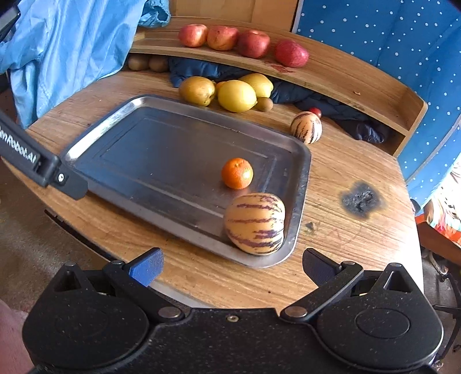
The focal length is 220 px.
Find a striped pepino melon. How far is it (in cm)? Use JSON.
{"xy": [254, 223], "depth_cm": 15.8}
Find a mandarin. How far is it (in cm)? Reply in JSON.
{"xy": [237, 173], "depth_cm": 22.0}
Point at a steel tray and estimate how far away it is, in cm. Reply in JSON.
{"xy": [94, 138], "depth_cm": 25.6}
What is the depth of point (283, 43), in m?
0.327
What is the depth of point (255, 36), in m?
0.326
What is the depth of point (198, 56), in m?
0.357
